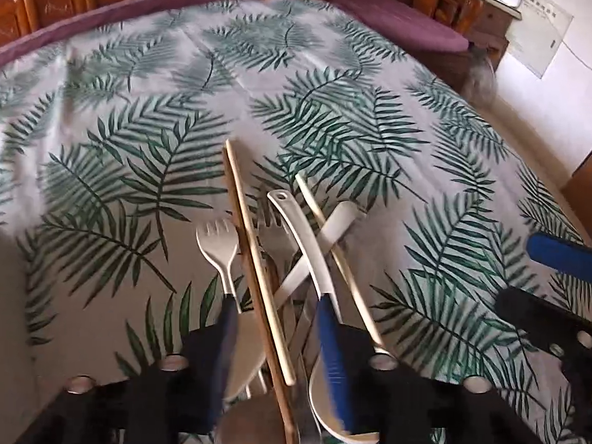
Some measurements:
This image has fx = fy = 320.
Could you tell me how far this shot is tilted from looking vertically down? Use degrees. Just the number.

35

